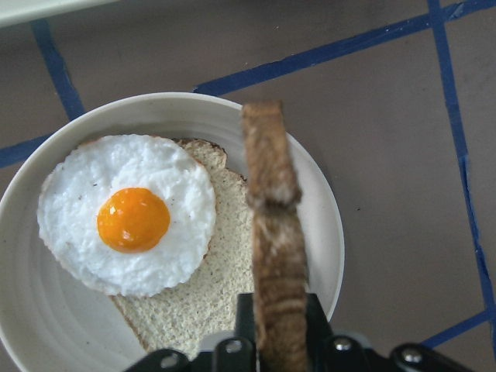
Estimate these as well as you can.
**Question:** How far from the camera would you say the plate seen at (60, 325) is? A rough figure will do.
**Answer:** Depth: 8 inches.

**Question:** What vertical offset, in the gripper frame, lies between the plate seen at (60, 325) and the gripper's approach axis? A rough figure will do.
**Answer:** Offset is 1 inch down.

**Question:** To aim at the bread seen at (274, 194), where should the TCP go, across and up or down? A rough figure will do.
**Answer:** The offset is 0 inches to the left and 2 inches up.

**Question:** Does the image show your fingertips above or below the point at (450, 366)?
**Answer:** In the image, the fingertips are above the point at (450, 366).

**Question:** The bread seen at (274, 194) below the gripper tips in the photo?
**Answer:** No.

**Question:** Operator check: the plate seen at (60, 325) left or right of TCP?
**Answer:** Going by the photo, left.

